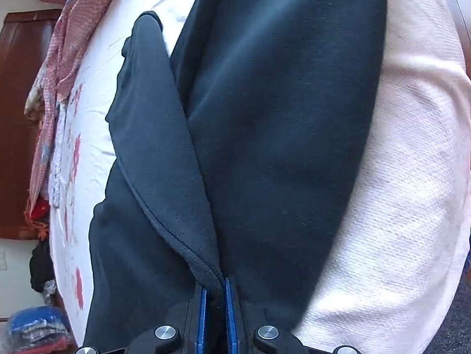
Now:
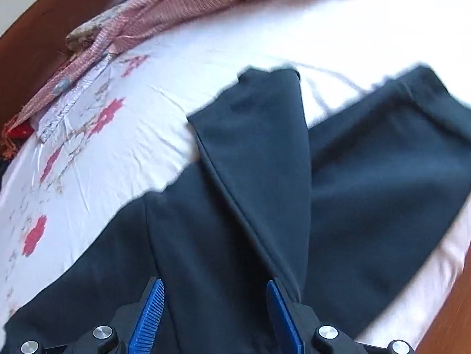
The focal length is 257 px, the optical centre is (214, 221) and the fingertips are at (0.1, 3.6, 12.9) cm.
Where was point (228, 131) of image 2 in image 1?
[122, 112]
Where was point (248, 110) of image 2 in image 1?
[130, 80]
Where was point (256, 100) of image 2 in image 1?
[131, 66]
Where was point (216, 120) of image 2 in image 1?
[116, 108]
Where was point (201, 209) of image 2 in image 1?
[123, 200]
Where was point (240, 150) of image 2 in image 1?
[126, 124]
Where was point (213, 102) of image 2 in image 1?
[116, 92]
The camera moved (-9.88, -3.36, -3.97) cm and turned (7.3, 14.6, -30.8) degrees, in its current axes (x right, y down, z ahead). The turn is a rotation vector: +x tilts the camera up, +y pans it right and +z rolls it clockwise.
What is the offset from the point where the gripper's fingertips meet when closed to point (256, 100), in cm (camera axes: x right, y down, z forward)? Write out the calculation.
Same point in image 1: (131, 66)
Lens distortion: large, but it mostly cancels out here
Without the rotation = (131, 66) rotated by (-7.3, -14.6, 30.8) degrees = (151, 60)
Shift in x = 151 − 256 = -105 px
Pixels from centre = 151 − 214 = -63 px
Depth = (focal length × move right − pixels from centre × move ahead) / shift = (257 × (-9.88) − (-63) × (-3.97)) / (-105) = (-2539.16 − 250.11) / (-105) = -2789.27 / (-105) = 26.6 cm
Right of the camera ≈ 4.7 cm
Down from the camera ≈ -13.7 cm
Offset = (right, down, depth) − fingertips = (4.7, -13.7, 26.6) − (0.1, 3.6, 12.9) = (4.6, -17.3, 13.7) cm
Between the fingers? no
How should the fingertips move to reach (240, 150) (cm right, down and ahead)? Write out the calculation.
Same point in image 1: (126, 124)
Lens distortion: large, but it mostly cancels out here
Without the rotation = (126, 124) rotated by (-7.3, -14.6, 30.8) degrees = (115, 101)
Shift in x = 115 − 240 = -125 px
Pixels from centre = 115 − 214 = -99 px
Depth = (focal length × move right − pixels from centre × move ahead) / shift = (257 × (-9.88) − (-99) × (-3.97)) / (-125) = (-2539.16 − 393.03) / (-125) = -2932.19 / (-125) = 23.5 cm
Right of the camera = (x − centre x) × depth / focal length = (240 − 214) × 23.5 / 257 = 2.4 cm
Down from the camera = (y − centre y) × depth / focal length = (150 − 221) × 23.5 / 257 = -6.5 cm
Offset = (right, down, depth) − fingertips = (2.4, -6.5, 23.5) − (0.1, 3.6, 12.9) = (2.3, -10.1, 10.6) cm
Between the fingers? no
